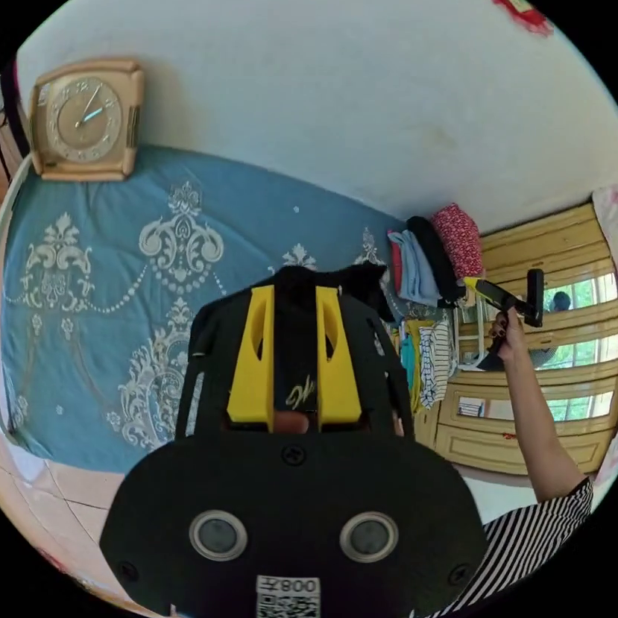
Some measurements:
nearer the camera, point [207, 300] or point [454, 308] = point [207, 300]
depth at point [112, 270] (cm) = 36.8
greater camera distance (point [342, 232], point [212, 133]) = point [342, 232]
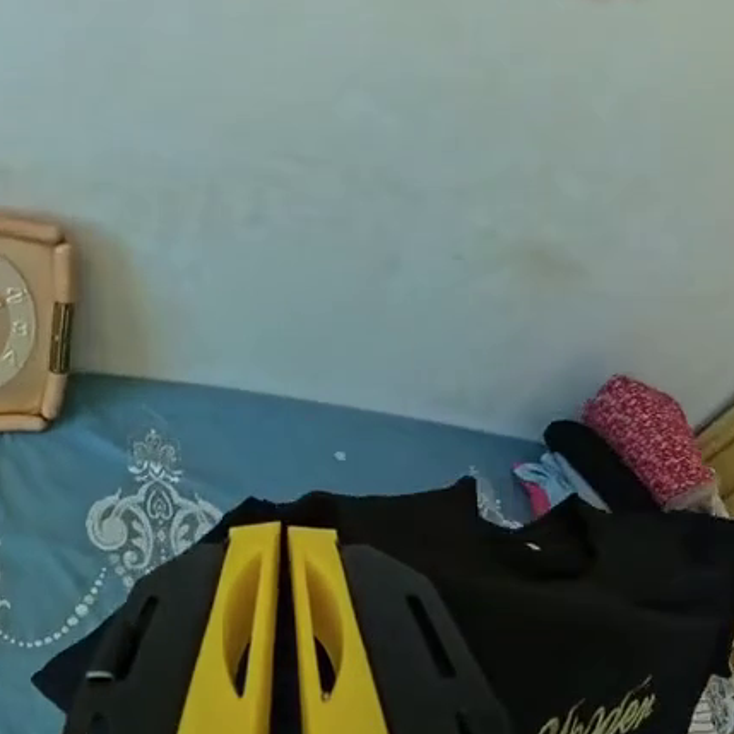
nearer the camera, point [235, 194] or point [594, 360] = point [235, 194]
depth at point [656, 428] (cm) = 100.2
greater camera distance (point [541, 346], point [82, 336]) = point [541, 346]
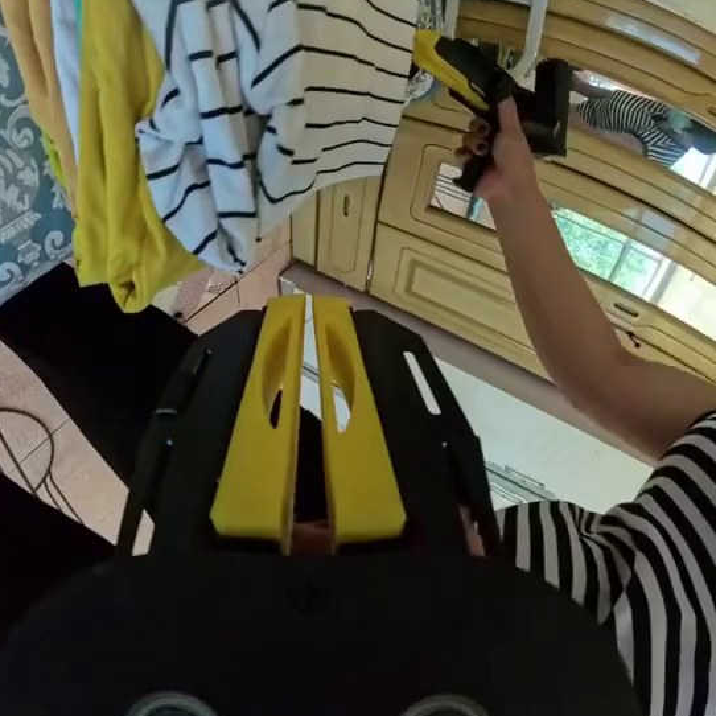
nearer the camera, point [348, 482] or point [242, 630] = point [242, 630]
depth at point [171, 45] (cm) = 12.3
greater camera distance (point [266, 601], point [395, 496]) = point [395, 496]
